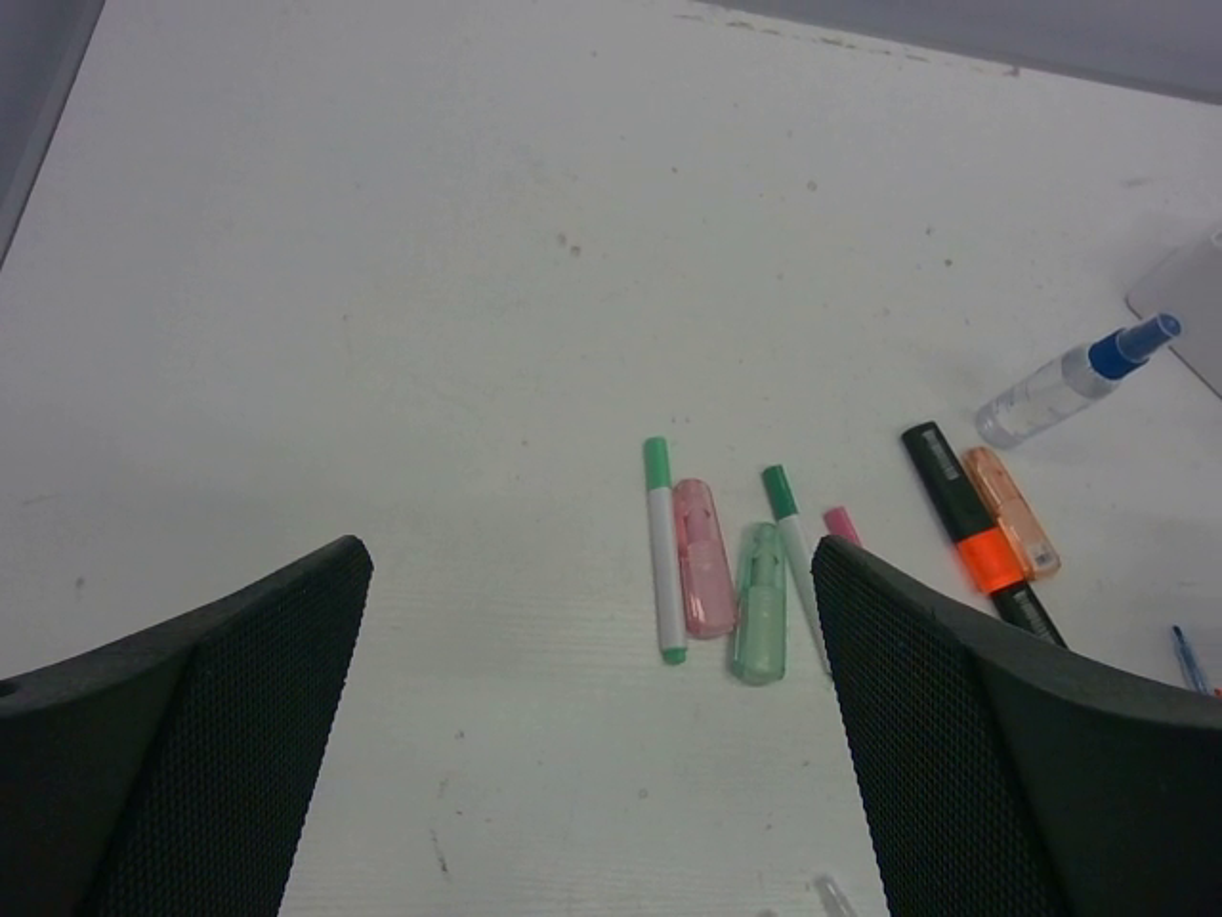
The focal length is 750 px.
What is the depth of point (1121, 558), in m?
0.46
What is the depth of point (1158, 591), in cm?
45.3
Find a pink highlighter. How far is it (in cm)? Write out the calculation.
Location: (711, 602)
Edges: (696, 480), (714, 636)
Span in the image = sqrt((714 - 696)^2 + (636 - 480)^2) = 157 px
True span ≈ 8.5 cm
Depth = focal length * true span / span in the image = 750 * 8.5 / 157 = 40.6 cm
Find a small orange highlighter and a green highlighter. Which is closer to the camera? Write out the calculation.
Small orange highlighter: pixel (999, 491), depth ≈ 44.3 cm
Green highlighter: pixel (757, 663), depth ≈ 37.9 cm
Comparison: 37.9 < 44.3
Closer to the camera: green highlighter
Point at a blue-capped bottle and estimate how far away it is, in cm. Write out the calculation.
Location: (1083, 373)
Edges: (980, 434), (1179, 321)
Span in the image = sqrt((1179 - 980)^2 + (434 - 321)^2) = 229 px
True span ≈ 12.9 cm
Depth = focal length * true span / span in the image = 750 * 12.9 / 229 = 42.2 cm
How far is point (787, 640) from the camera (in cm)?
40.1
